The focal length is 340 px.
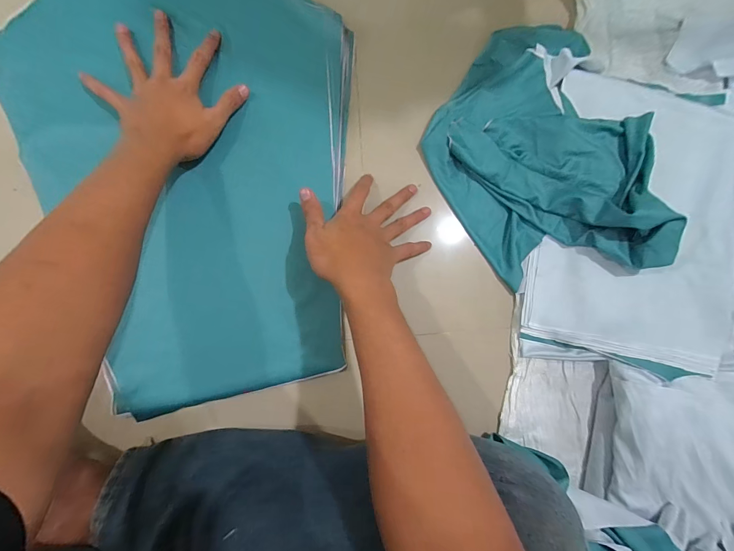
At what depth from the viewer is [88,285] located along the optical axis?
25.6 centimetres

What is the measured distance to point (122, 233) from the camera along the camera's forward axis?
0.296 meters

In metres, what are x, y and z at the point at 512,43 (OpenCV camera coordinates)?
(0.217, -0.345, 0.498)

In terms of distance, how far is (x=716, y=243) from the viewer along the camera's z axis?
48.1 cm

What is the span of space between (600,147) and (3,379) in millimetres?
650

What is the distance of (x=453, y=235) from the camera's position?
47.5 cm

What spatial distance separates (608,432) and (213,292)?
1.819 feet

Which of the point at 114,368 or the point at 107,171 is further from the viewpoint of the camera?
the point at 114,368

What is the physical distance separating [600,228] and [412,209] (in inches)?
9.73

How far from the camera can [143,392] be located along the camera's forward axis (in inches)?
15.80

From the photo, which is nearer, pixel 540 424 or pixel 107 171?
pixel 107 171

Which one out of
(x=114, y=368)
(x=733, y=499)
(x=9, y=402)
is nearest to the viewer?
(x=9, y=402)

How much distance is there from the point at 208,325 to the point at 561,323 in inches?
18.52

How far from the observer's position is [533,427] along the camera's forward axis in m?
0.465

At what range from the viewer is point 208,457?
1.246ft

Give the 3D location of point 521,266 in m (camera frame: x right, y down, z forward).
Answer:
(0.219, -0.013, 0.474)

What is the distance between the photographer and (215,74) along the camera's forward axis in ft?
1.427

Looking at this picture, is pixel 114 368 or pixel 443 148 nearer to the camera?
pixel 114 368

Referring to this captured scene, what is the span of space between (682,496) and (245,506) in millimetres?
541

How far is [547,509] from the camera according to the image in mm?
289

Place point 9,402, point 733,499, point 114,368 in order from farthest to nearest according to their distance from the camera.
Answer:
point 733,499 > point 114,368 > point 9,402

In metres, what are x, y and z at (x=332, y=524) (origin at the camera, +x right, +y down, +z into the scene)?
(-0.033, 0.232, 0.314)

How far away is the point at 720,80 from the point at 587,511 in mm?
676
